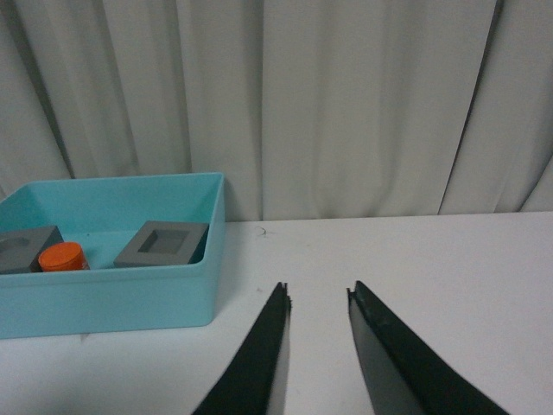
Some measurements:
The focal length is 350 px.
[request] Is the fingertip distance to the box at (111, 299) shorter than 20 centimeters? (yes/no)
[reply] No
